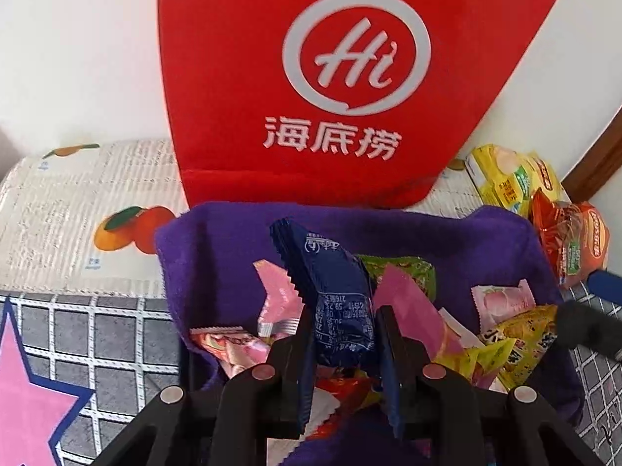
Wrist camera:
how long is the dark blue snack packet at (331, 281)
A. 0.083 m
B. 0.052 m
B. 0.052 m
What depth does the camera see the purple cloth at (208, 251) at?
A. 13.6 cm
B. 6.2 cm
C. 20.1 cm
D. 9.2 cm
C. 20.1 cm
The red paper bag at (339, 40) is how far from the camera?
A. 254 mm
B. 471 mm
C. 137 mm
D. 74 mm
C. 137 mm
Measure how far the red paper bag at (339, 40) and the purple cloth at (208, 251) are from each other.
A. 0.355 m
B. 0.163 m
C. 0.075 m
B. 0.163 m
